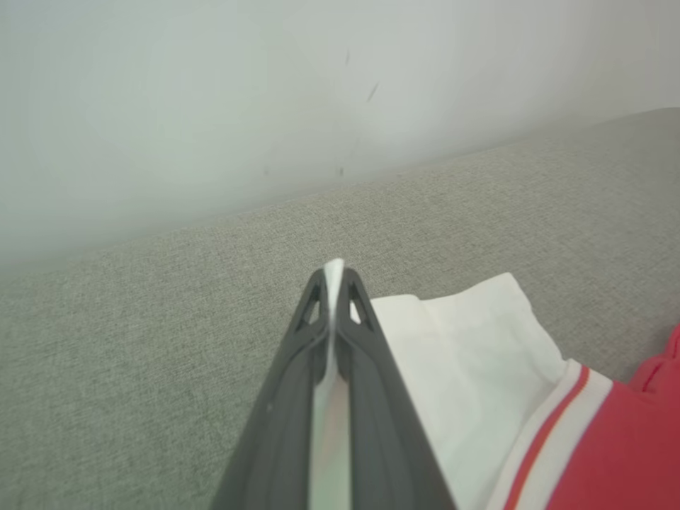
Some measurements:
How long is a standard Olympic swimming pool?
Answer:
An Olympic swimming pool is 50 metres long.
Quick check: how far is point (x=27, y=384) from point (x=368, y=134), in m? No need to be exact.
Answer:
~0.37 metres
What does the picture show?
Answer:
A dark two-fingered gripper reaches over white and red fabric lying on a grey textured surface, with a pale wall behind.
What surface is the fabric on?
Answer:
A grey, textured, fabric-like surface
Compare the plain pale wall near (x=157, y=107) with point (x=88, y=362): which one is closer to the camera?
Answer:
point (x=88, y=362)
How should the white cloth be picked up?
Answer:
Pinch a raised edge or fold gently between the fingers and lift slowly.
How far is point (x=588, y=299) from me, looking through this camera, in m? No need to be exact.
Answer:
~0.21 metres
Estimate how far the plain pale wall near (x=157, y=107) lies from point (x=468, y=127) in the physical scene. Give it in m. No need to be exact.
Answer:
~0.37 metres
